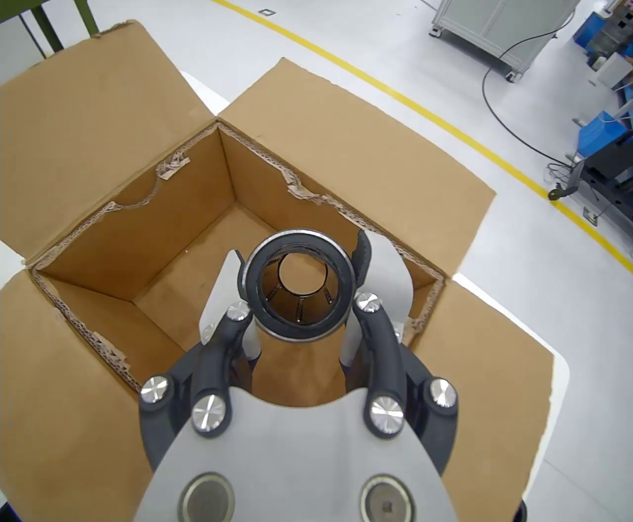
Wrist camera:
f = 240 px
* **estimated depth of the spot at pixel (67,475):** 13.3 cm
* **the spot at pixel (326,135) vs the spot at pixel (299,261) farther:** the spot at pixel (299,261)
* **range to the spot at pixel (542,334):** 102.8 cm
